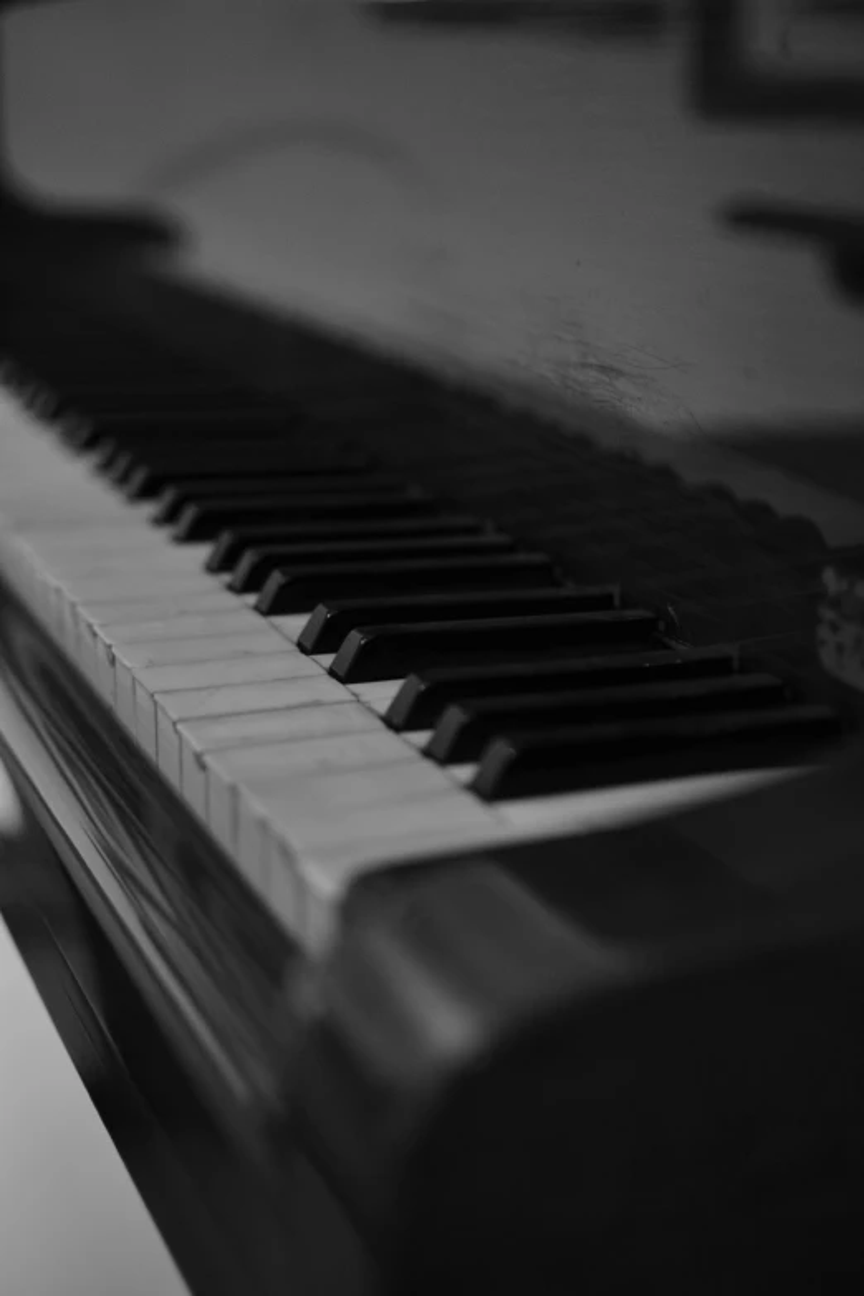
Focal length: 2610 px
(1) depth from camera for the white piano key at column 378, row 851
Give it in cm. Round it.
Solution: 59
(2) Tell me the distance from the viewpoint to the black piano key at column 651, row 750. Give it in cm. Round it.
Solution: 64
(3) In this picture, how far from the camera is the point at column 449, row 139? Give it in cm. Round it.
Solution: 88
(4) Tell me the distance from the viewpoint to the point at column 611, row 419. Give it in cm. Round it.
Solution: 77
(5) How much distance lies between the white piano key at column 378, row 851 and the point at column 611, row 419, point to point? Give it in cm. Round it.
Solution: 22
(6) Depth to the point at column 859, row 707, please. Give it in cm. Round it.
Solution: 65
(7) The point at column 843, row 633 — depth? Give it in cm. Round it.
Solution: 65
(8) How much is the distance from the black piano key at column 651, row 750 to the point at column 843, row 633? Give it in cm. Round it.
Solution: 6
